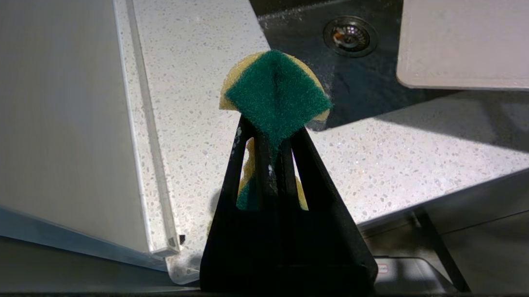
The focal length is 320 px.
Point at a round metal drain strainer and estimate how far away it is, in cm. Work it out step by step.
Position in the image: (350, 36)
Edge pixels: (323, 29), (377, 43)
Apparent size = √((377 − 323)² + (43 − 29)²) = 56 px
Actual size ≈ 11.9 cm
Depth = focal length × actual size ÷ apparent size = 320 × 11.9 ÷ 56 = 68.0 cm
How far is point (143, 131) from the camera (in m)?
0.318
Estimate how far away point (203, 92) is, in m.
0.360
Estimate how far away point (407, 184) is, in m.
0.310
